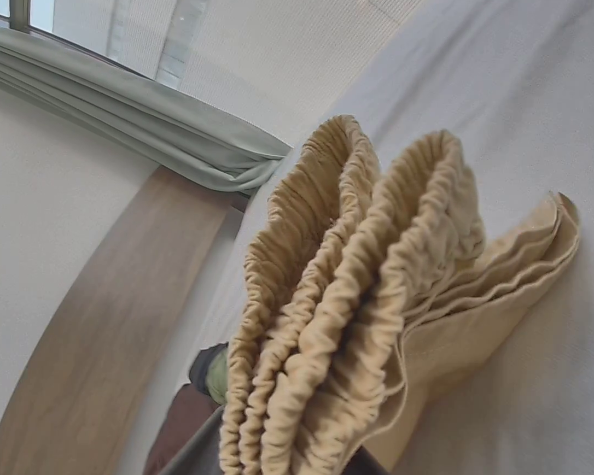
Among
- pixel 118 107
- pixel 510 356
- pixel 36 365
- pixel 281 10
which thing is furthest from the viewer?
pixel 118 107

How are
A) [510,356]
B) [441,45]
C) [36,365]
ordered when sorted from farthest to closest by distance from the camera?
[36,365] → [441,45] → [510,356]

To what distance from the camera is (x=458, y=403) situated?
0.142m

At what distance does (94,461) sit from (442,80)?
1207mm

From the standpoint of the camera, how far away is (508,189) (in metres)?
0.187

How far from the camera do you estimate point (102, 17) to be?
0.875 metres

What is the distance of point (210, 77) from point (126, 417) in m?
1.292

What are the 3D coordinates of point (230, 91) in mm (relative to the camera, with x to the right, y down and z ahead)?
(-266, -612, 1093)

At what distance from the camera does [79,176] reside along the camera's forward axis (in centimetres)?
103.5

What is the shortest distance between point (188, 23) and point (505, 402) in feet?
4.303

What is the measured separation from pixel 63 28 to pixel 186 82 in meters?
0.721

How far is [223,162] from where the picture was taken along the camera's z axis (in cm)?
118.2

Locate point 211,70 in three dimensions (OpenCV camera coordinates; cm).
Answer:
(-33.4, -68.7, 103.8)

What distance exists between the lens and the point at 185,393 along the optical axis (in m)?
0.474

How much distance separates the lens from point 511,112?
212 mm

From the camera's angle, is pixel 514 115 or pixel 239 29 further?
pixel 239 29

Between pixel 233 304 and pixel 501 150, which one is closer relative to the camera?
pixel 501 150

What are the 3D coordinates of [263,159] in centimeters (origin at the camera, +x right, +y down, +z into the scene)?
(-14.0, -33.7, 120.9)

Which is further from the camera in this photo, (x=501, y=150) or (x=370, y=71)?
(x=370, y=71)

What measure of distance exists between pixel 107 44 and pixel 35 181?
685 mm

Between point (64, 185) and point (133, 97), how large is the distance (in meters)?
0.479

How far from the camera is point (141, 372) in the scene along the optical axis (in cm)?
77.9

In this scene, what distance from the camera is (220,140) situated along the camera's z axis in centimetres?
112.5
